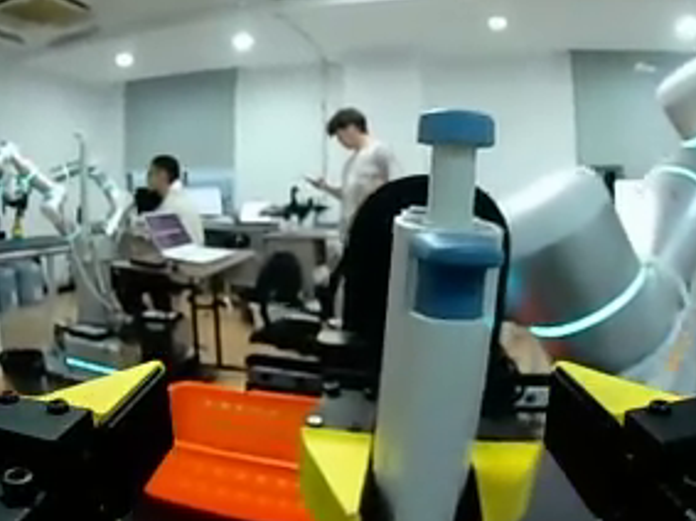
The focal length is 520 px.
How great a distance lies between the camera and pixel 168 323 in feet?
9.171

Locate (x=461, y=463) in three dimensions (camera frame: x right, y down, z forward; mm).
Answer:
(26, 48, 114)

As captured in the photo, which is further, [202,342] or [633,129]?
[633,129]

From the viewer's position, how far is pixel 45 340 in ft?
11.295

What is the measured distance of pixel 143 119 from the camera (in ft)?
19.394

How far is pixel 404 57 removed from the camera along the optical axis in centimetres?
498.7

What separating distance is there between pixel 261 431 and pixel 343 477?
50.7 centimetres

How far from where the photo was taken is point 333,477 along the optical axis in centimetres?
12.8

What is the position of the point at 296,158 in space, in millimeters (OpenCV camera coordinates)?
(-558, -1092, 5542)

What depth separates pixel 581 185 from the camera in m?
0.343

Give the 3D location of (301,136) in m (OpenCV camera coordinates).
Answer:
(-0.505, -1.328, 5.500)

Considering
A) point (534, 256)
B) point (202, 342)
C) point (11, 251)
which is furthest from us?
point (202, 342)

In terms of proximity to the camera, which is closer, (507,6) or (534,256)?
(534,256)

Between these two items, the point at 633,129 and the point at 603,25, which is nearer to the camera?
the point at 603,25

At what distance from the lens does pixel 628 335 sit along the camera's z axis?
34.3cm

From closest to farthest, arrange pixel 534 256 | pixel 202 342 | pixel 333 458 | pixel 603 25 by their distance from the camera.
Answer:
pixel 333 458
pixel 534 256
pixel 202 342
pixel 603 25

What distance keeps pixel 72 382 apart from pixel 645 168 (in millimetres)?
5311

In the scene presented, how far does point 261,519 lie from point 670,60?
5806 millimetres

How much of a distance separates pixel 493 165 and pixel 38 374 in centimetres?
441.5

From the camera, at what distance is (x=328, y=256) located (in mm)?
4267

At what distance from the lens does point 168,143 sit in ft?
19.289

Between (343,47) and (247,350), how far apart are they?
312.1 cm

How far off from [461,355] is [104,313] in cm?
309.0
